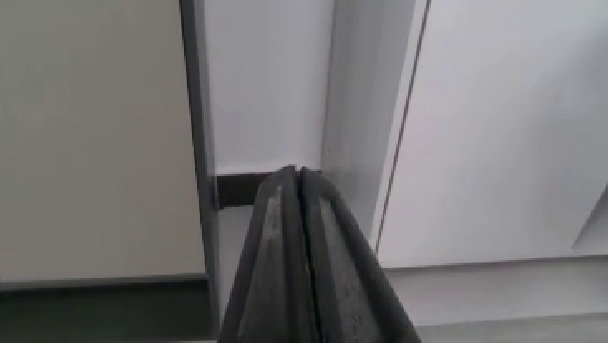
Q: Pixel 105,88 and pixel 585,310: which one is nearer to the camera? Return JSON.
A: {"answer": "pixel 105,88"}
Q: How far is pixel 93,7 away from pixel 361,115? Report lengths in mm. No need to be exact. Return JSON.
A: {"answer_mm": 331}
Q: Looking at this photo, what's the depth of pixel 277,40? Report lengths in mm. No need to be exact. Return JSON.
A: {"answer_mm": 797}
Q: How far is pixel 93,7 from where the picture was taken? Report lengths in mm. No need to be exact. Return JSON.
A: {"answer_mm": 442}
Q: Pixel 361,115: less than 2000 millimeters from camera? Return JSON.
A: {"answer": true}
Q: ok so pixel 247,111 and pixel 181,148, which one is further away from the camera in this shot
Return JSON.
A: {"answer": "pixel 247,111"}
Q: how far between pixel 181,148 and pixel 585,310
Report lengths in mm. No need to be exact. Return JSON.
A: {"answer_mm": 639}
